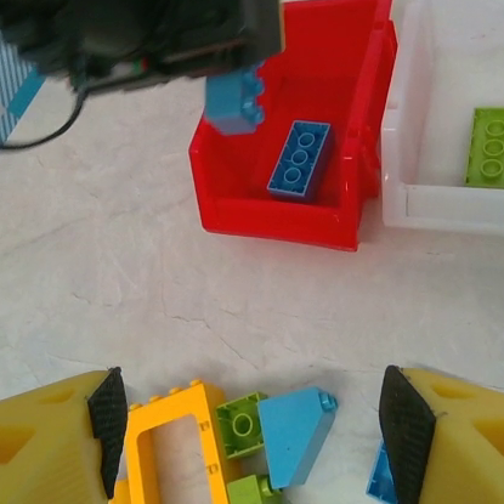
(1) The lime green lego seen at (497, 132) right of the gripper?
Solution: Yes.
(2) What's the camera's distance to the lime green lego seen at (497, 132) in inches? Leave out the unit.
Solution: 12.6
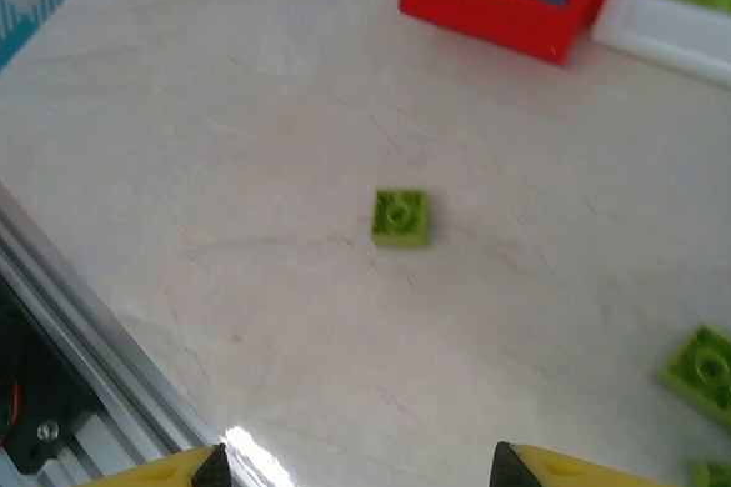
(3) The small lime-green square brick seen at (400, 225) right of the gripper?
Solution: Yes.
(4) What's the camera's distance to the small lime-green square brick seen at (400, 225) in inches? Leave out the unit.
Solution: 11.7
